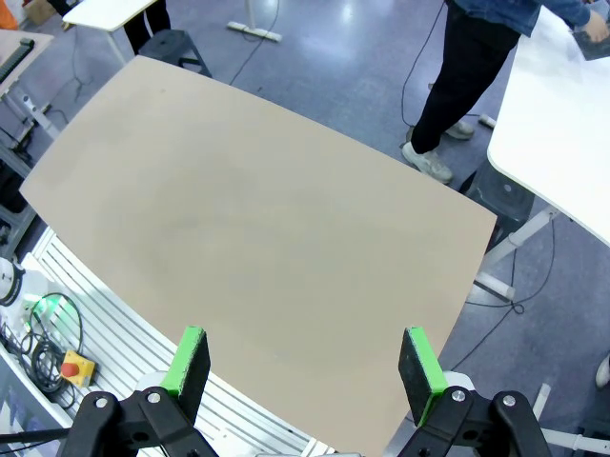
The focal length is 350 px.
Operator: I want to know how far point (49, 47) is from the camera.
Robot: 2555 millimetres
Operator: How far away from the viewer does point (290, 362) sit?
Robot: 615 millimetres
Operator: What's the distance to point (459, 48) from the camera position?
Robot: 1001 millimetres
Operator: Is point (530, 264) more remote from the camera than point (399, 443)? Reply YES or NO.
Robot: YES
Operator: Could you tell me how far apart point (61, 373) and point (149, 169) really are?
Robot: 556 millimetres
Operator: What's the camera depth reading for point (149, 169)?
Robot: 782 millimetres
